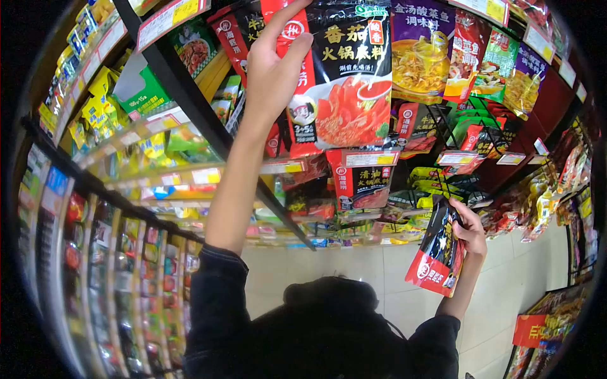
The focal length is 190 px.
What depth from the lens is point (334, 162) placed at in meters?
0.410

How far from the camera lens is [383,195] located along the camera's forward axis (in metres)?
0.481

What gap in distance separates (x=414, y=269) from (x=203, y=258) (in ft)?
1.128

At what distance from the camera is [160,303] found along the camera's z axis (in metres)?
0.850

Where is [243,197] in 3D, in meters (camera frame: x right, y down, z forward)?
(-0.092, 0.016, 0.260)

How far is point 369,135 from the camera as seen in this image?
9.96 inches

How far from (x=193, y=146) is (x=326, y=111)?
31.9 cm

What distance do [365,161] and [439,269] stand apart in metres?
0.238

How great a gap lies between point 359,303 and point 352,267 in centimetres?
100.6

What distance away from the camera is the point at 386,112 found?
234 mm

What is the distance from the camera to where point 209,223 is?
27.3 centimetres

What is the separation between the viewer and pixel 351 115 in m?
0.234

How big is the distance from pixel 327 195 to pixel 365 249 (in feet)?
2.880

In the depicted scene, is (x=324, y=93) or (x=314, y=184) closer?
(x=324, y=93)

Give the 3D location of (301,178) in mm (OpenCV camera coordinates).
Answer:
(-24, -22, 565)

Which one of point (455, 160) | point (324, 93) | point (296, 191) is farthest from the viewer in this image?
point (296, 191)

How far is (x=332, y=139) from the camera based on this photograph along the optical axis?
0.255 metres

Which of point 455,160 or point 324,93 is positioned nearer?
point 324,93

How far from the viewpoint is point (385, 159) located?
0.317m

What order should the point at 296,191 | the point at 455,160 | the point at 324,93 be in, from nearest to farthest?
the point at 324,93, the point at 455,160, the point at 296,191

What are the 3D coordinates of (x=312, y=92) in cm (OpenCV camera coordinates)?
(0.4, -11.4, 21.6)

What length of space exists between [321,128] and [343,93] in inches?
2.16
